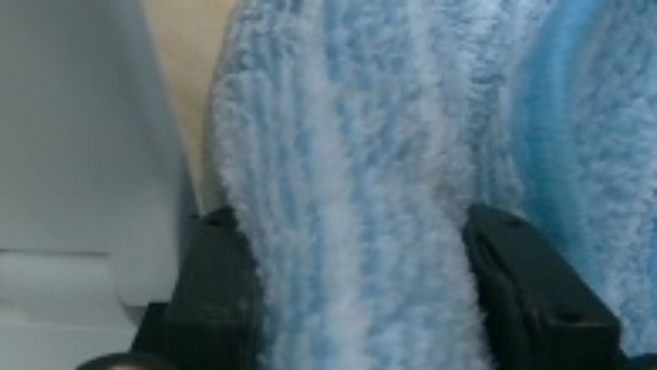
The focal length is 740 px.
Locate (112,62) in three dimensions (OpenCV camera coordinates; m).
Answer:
(-0.025, -0.014, 0.084)

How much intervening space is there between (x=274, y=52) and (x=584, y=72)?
4.1 cm

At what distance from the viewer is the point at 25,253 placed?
117mm

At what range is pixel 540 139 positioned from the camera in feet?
0.311

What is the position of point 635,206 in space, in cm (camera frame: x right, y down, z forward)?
(4.3, 0.3, 10.6)

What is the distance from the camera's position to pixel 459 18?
0.310 feet

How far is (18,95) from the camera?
3.47 inches

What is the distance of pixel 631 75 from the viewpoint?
10.3 centimetres

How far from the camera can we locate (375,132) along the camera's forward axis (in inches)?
3.38

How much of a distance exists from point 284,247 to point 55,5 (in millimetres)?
36

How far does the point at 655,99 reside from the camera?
105 mm

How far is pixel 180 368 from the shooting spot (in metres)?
0.069

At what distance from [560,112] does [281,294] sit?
4.4cm

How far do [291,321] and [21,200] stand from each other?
52mm

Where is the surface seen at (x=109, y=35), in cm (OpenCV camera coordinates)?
(-2.4, -1.7, 8.1)

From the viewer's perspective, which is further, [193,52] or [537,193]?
[193,52]

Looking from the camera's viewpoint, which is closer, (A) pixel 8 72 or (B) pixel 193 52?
(A) pixel 8 72

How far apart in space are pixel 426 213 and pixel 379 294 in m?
0.013

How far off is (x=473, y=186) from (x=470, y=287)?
0.058ft

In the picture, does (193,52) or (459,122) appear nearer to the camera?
(459,122)

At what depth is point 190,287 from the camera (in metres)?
0.075
